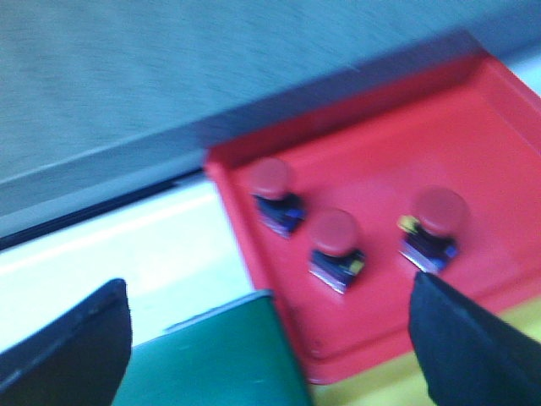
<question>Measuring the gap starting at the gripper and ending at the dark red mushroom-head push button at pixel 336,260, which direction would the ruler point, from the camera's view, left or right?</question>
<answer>Right.</answer>
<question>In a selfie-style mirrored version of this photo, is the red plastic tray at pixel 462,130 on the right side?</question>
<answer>No.</answer>
